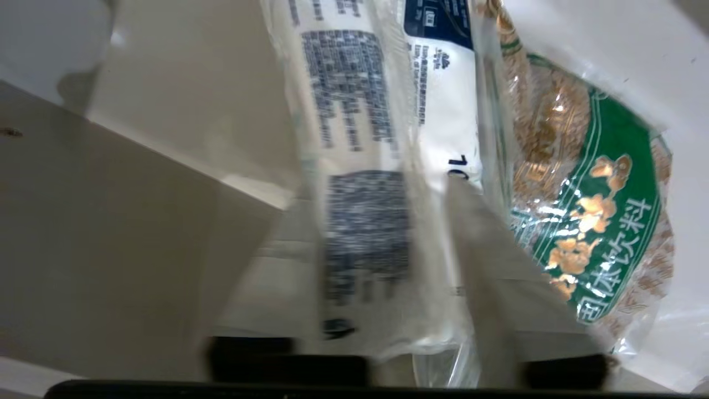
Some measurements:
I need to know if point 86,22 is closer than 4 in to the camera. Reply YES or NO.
NO.
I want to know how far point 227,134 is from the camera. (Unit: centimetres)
The camera is 25.5 cm from point 227,134.
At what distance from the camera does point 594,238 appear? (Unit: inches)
The camera is 8.4 in from point 594,238.
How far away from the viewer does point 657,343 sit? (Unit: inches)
It's about 16.0 in away.
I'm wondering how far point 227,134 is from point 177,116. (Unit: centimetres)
About 3.5 cm.
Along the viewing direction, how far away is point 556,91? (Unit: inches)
I'd say 8.0 in.
